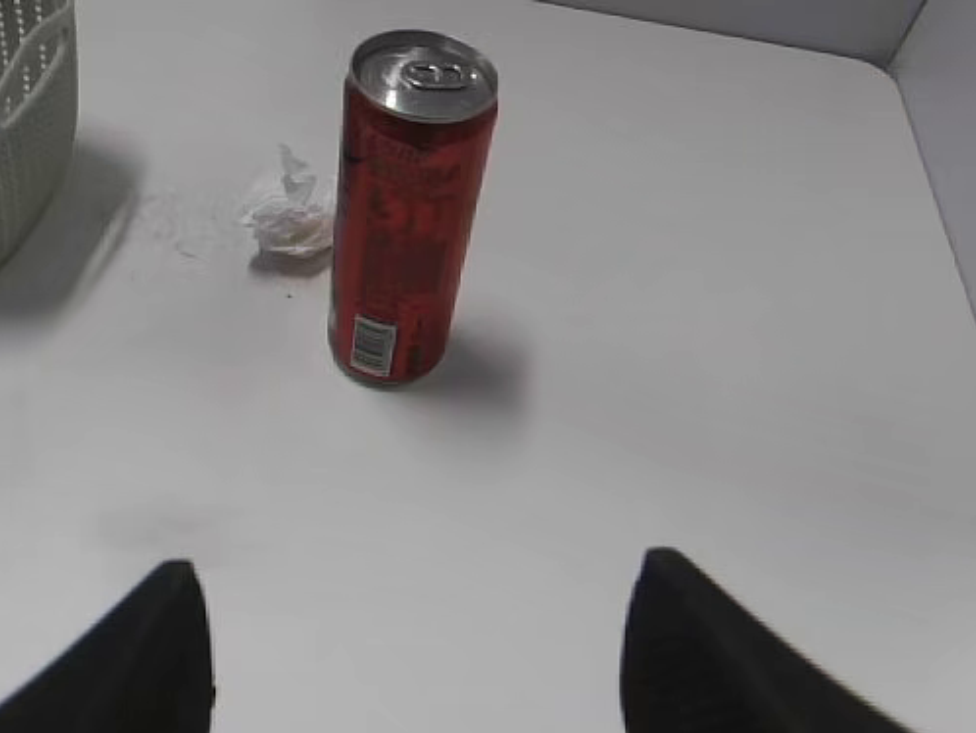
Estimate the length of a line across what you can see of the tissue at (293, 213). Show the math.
Physical span ≈ 4.3 cm
Edge pixels: (267, 251), (317, 179)
Span in pixels = √((317 − 267)² + (251 − 179)²) = 88 px
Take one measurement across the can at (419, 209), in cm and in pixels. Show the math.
Physical span ≈ 5.2 cm
Edge pixels: (338, 204), (473, 213)
Span in pixels = √((473 − 338)² + (213 − 204)²) = 135 px
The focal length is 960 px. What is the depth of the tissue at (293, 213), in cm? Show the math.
Distance = focal length × physical span ÷ span in pixels = 960 × 4.3 ÷ 88 = 46.9 cm
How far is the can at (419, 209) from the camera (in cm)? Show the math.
Distance = focal length × physical span ÷ span in pixels = 960 × 5.2 ÷ 135 = 37.0 cm
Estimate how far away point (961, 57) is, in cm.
57.7
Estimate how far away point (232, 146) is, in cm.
52.9
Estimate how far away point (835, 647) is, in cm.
39.3
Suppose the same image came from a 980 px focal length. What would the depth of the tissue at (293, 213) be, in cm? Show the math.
Distance = focal length × physical span ÷ span in pixels = 980 × 4.3 ÷ 88 = 47.9 cm
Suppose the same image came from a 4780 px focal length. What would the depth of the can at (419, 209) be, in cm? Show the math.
Distance = focal length × physical span ÷ span in pixels = 4780 × 5.2 ÷ 135 = 184.1 cm
